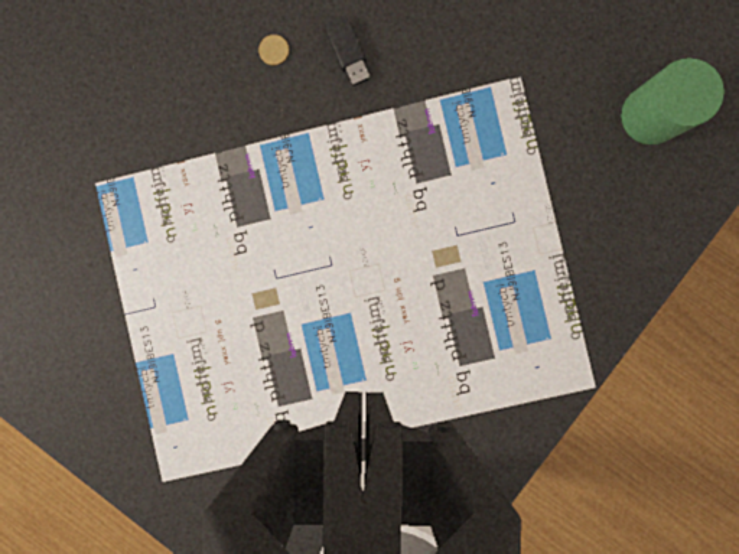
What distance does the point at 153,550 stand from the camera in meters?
1.037

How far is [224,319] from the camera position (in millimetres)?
282

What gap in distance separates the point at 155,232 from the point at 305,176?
110 mm

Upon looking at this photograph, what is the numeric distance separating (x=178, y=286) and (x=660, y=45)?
1.172 feet

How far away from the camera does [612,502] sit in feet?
3.241

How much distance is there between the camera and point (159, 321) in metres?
0.284

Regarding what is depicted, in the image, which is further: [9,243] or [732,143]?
[9,243]

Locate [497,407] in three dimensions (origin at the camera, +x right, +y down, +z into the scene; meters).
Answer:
(0.084, 0.086, 0.274)

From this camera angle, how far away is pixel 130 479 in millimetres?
285

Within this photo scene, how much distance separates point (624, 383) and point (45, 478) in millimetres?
1452

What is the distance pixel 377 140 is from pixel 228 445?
22.9 cm

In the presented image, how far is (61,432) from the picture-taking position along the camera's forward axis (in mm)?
287

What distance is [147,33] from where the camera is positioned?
28.6 centimetres

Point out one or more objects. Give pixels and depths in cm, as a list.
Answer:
- cylinder (673, 101): 23.7 cm
- coin (273, 49): 28.0 cm
- plug (347, 49): 27.2 cm

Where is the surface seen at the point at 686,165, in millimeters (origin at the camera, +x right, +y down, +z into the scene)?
(206, -73, 269)

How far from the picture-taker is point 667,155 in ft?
0.885
